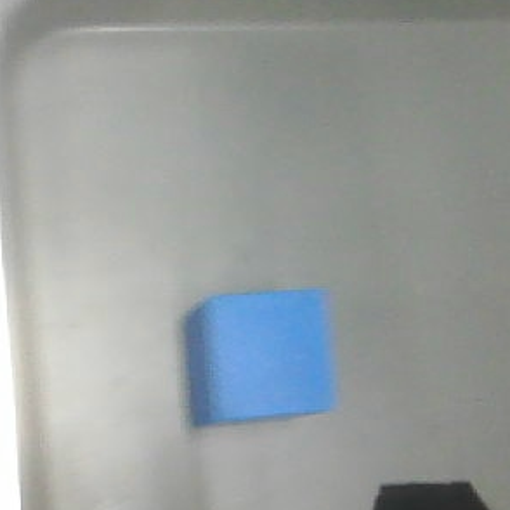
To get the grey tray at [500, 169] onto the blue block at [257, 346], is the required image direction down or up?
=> down
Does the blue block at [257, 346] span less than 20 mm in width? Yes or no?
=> no
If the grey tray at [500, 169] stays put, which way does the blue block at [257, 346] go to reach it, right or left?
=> right
